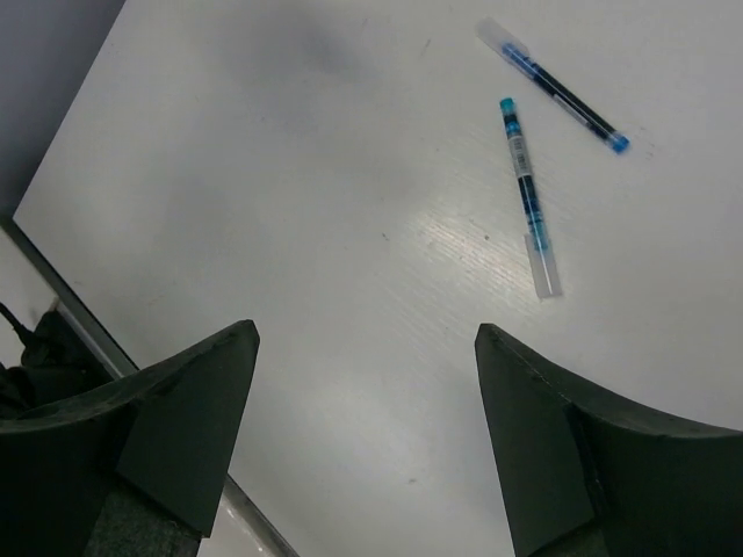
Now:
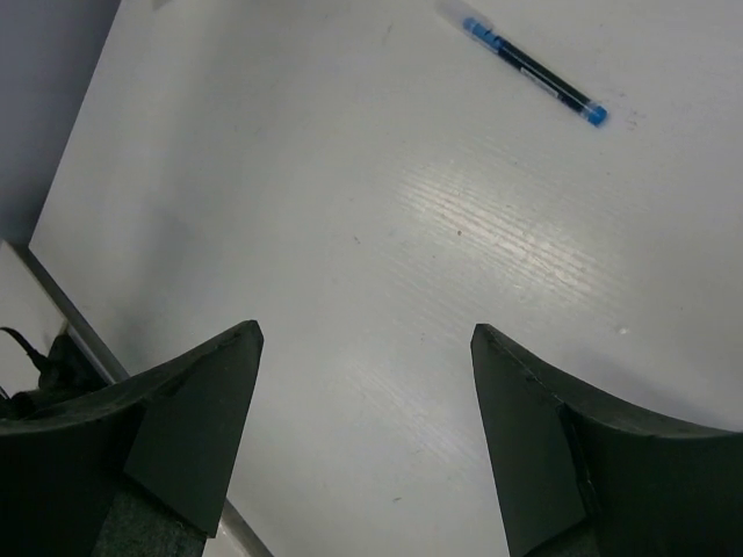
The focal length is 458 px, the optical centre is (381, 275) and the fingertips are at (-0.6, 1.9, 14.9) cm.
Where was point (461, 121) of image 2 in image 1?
[494, 136]
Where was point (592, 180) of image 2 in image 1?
[612, 200]
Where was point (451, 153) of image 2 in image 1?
[482, 165]
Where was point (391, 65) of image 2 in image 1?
[429, 77]
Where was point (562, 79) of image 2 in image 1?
[592, 110]
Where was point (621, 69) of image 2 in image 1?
[643, 105]
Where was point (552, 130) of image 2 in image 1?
[578, 153]
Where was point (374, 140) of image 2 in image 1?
[407, 147]
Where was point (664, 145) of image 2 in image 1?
[676, 175]
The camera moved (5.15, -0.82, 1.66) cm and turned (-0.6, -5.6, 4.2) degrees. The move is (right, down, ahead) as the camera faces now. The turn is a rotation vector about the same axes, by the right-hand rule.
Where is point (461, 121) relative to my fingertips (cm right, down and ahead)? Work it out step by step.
Same point in image 1: (494, 136)
Lens distortion: small
Corrected for the turn = (494, 136) rotated by (0.6, 5.6, -4.2) degrees = (532, 117)
Parallax in x = 532 - 461 = 71 px
Pixels from centre = 532 - 381 = 151 px
Depth = (focal length * move right - pixels from centre * move ahead) / parallax = (458 * 5.15 - 151 * 1.66) / 71 = (2358.7 - 250.66) / 71 = 2108.04 / 71 = 29.7 cm
Right of the camera = (x - centre x) * depth / focal length = (461 - 381) * 29.7 / 458 = 5.2 cm
Down from the camera = (y - centre y) * depth / focal length = (121 - 275) * 29.7 / 458 = -10.0 cm
Offset = (right, down, depth) - fingertips = (5.2, -10.0, 29.7) - (-0.6, 1.9, 14.9) = (5.8, -11.9, 14.8) cm
Between the fingers? no
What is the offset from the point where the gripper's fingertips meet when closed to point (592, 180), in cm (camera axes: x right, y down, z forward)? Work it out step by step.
Same point in image 1: (612, 200)
Lens distortion: small
Corrected for the turn = (612, 200) rotated by (0.6, 5.6, -4.2) degrees = (665, 171)
Parallax in x = 665 - 592 = 73 px
Pixels from centre = 665 - 381 = 284 px
Depth = (focal length * move right - pixels from centre * move ahead) / parallax = (458 * 5.15 - 284 * 1.66) / 73 = (2358.7 - 471.44) / 73 = 1887.26 / 73 = 25.9 cm
Right of the camera: about 12.1 cm
Down from the camera: about -5.4 cm
Offset = (right, down, depth) - fingertips = (12.1, -5.4, 25.9) - (-0.6, 1.9, 14.9) = (12.7, -7.3, 11.0) cm
Between the fingers? no
